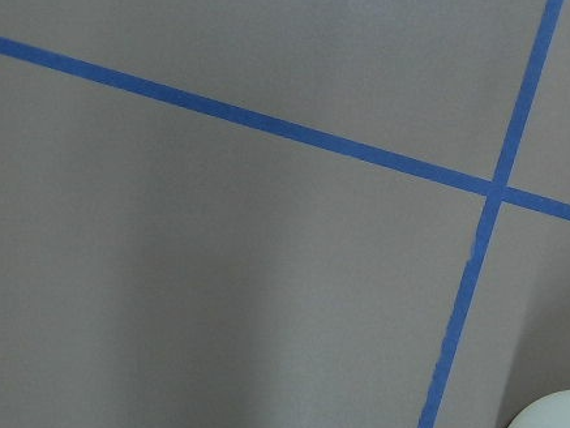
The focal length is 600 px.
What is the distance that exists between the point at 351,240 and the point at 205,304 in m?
0.100

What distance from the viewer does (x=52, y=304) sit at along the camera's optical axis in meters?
0.389

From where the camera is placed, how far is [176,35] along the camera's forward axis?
380 millimetres

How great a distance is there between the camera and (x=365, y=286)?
0.377m

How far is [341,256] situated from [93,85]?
186mm

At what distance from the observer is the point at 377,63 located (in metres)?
0.373

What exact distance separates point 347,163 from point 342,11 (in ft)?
0.309

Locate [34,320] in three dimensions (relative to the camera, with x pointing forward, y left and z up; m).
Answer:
(0.390, 0.156, -0.067)

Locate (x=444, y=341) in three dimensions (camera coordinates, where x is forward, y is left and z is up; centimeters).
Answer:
(37.5, -10.1, -8.1)

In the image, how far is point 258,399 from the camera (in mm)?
383

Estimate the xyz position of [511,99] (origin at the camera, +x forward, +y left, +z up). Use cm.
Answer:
(36.9, -14.2, 7.2)

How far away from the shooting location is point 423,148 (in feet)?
1.223

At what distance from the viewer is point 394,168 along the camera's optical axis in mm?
373

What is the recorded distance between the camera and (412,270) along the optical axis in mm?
375

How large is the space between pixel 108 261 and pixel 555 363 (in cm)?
28.9

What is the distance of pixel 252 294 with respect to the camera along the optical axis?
1.252 feet

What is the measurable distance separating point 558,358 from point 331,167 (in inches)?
7.44

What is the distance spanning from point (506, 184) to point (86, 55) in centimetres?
27.3
